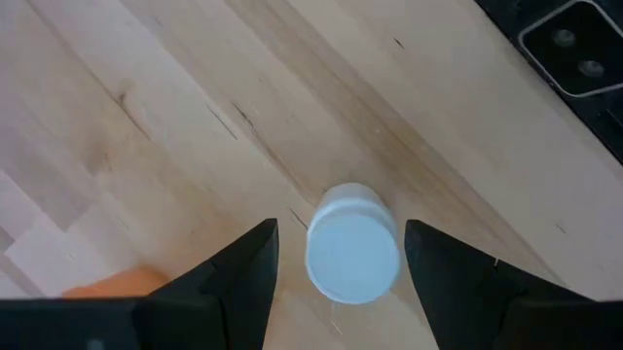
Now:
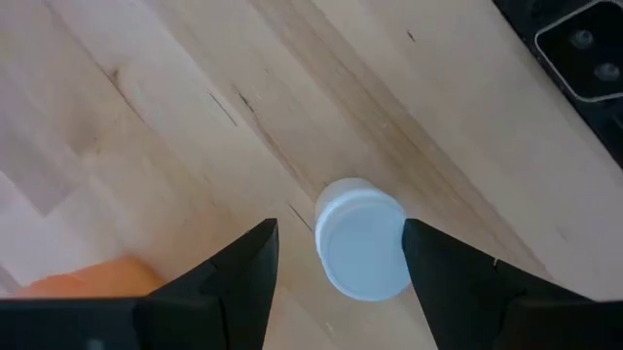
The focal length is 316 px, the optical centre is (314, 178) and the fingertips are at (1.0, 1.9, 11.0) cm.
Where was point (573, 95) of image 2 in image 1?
[563, 92]
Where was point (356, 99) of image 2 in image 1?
[351, 107]
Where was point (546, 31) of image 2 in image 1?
[531, 31]
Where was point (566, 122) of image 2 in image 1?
[559, 118]
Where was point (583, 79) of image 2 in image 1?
[570, 75]
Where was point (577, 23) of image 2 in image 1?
[557, 23]
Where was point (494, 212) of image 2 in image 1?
[490, 209]
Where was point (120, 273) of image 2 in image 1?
[135, 283]
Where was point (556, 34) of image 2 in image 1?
[539, 34]
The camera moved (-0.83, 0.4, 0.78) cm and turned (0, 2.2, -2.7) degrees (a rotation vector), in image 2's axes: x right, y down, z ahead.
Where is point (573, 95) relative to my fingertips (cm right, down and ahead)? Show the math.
Same point in image 1: (563, 92)
Lens distortion: small
Without the rotation = (563, 92) rotated by (0, -2.2, 2.7) degrees = (548, 106)
Disparity in x = 548 − 573 = -25 px
Pixels from centre = 548 − 314 = 234 px
Depth = (focal length × move right − pixels from centre × move ahead) / disparity = (316 × (-0.83) − 234 × 0.78) / (-25) = (-262.28 − 182.52) / (-25) = -444.8 / (-25) = 17.8 cm
Right of the camera ≈ 14.8 cm
Down from the camera ≈ -4.7 cm
From the fingertips = (right, down, depth) − fingertips = (14.8, -4.7, 17.8) − (1.0, 1.9, 11.0) = (13.8, -6.6, 6.8) cm
Between the fingers? no
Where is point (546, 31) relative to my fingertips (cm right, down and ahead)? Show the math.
Same point in image 1: (531, 31)
Lens distortion: small
Without the rotation = (531, 31) rotated by (0, -2.2, 2.7) degrees = (520, 45)
Disparity in x = 520 − 546 = -26 px
Pixels from centre = 520 − 314 = 206 px
Depth = (focal length × move right − pixels from centre × move ahead) / disparity = (316 × (-0.83) − 206 × 0.78) / (-26) = (-262.28 − 160.68) / (-26) = -422.96 / (-26) = 16.3 cm
Right of the camera ≈ 12.1 cm
Down from the camera ≈ -7.7 cm
From the fingertips = (right, down, depth) − fingertips = (12.1, -7.7, 16.3) − (1.0, 1.9, 11.0) = (11.1, -9.6, 5.3) cm
Between the fingers? no
